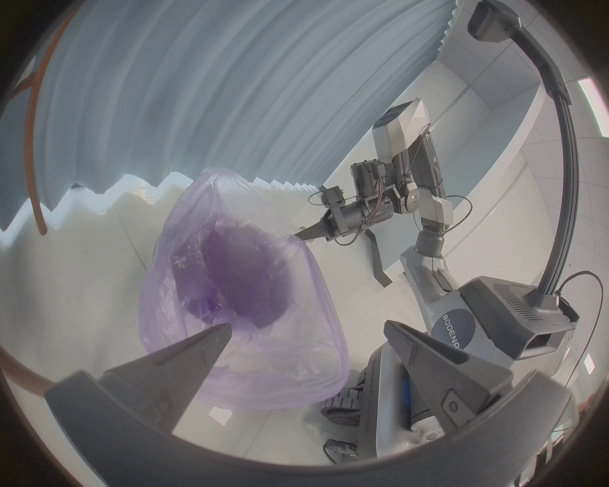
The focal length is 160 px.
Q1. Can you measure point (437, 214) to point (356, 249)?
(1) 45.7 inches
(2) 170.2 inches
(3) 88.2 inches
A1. (1) 45.7 inches

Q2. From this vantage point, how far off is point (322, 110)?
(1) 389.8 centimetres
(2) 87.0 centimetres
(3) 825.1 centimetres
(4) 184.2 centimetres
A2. (2) 87.0 centimetres

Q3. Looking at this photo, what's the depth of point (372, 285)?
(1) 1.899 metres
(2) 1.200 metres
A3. (2) 1.200 metres

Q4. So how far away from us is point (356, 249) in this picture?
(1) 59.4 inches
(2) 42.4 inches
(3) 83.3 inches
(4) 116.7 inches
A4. (1) 59.4 inches

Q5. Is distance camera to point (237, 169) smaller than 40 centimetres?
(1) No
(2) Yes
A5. (1) No

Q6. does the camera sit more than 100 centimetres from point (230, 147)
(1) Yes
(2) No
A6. (2) No

